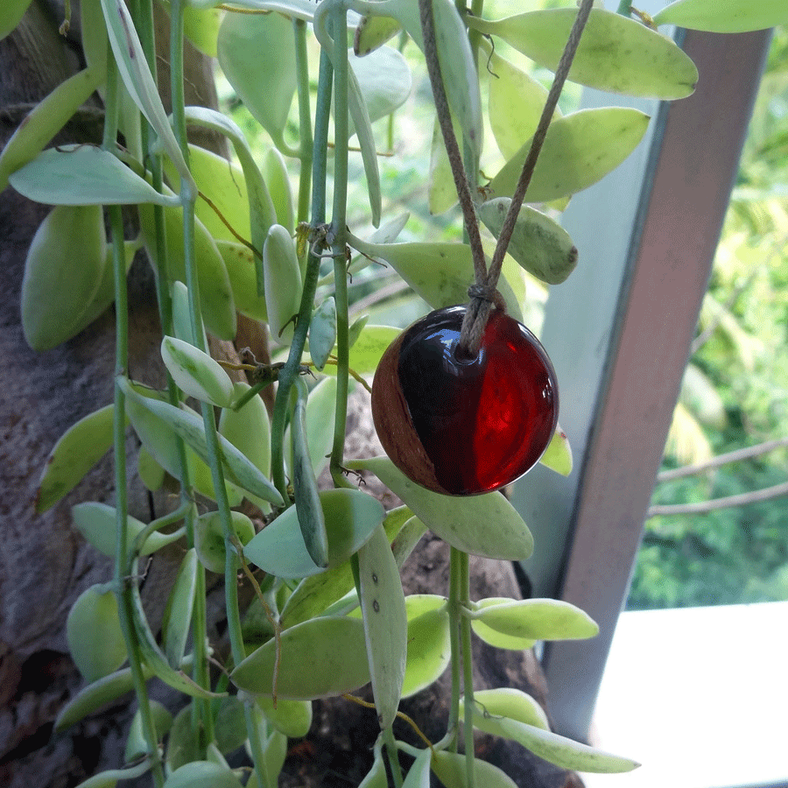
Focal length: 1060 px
**The red resin pendant less wide than 5 centimeters? Format: JSON**
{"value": true}

**In the real world, how long is the green leaf at (601, 52) (cm)? Format: JSON**
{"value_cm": 4.4}

**Could you tell me the width of the green leaf at (601, 52) (cm)? Format: JSON**
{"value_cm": 1.4}

